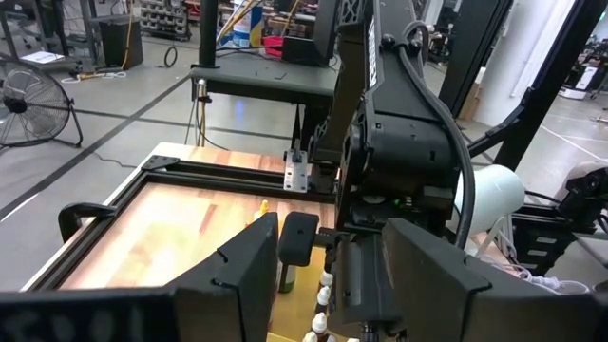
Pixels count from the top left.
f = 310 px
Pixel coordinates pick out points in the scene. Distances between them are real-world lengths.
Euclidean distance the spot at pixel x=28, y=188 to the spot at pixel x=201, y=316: 242.9 cm
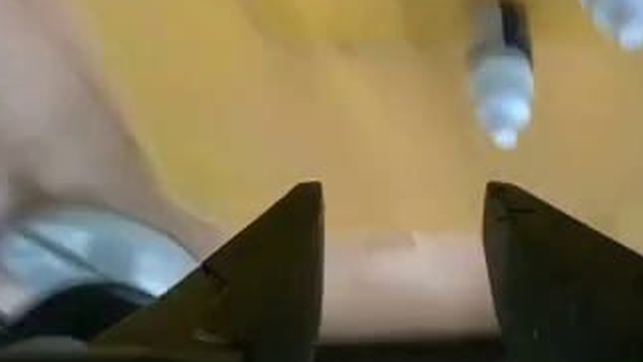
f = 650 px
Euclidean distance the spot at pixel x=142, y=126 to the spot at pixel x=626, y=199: 19.3 cm
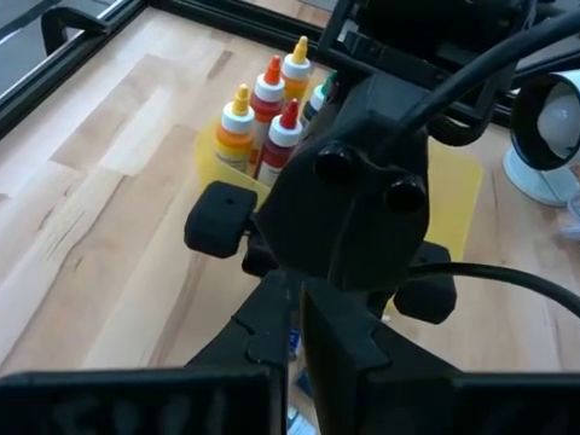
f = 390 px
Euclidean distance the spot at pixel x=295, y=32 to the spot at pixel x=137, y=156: 36.2 cm
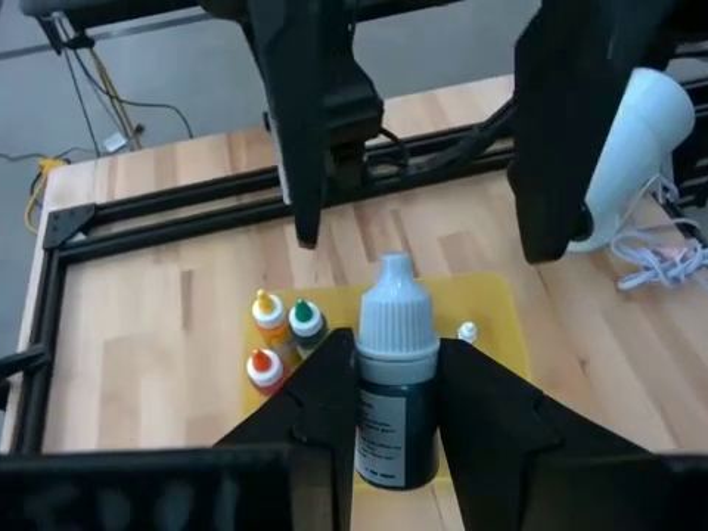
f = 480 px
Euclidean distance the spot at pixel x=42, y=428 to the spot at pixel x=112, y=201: 28.9 cm
